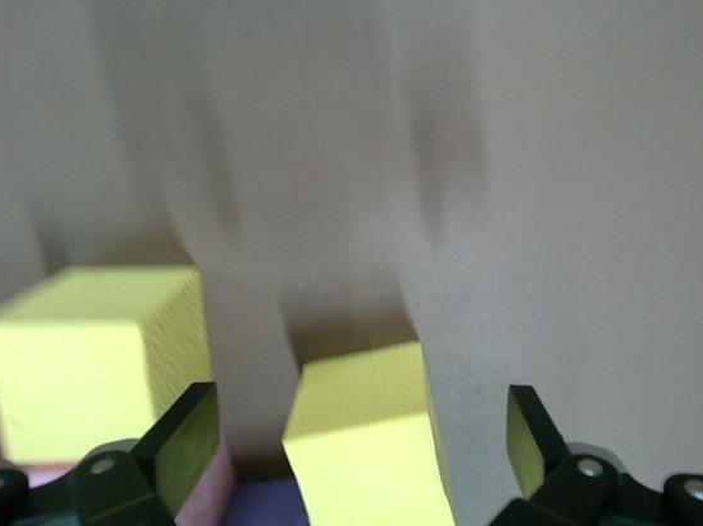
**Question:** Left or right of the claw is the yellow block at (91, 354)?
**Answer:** Left

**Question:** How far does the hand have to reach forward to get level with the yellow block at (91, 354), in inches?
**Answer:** 0.4 in

